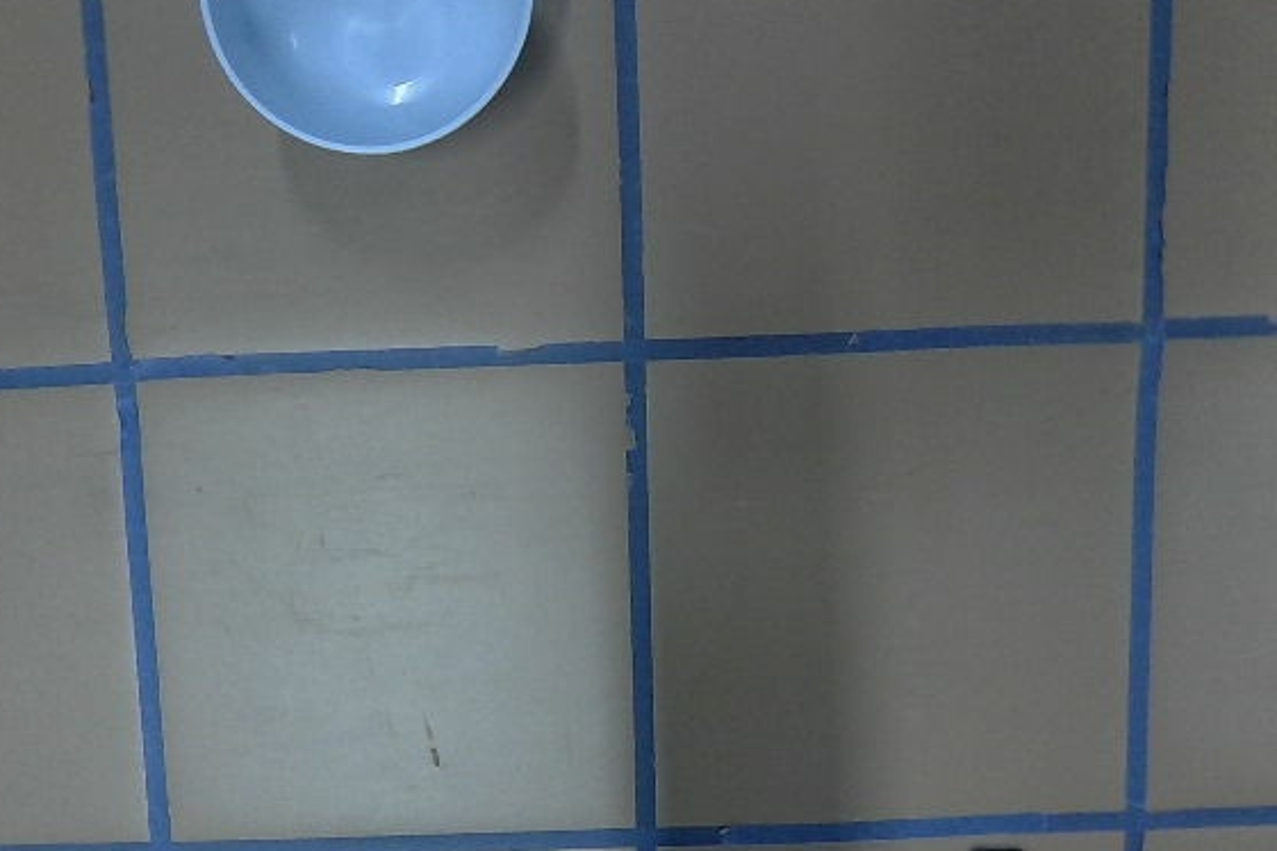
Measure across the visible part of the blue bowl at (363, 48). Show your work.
Physical span ≈ 12.7 cm
Opposite edges: (215, 50), (520, 50)
Span in the image = 520 - 215 = 305 px
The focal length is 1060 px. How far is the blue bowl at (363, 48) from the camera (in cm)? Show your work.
Depth = focal length × physical span / span in the image = 1060 × 12.7 / 305 = 44.1 cm
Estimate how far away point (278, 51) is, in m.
0.469
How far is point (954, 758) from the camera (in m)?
0.520
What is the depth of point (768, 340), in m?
0.496
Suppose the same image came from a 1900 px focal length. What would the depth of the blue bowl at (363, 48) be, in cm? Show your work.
Depth = focal length × physical span / span in the image = 1900 × 12.7 / 305 = 79.1 cm
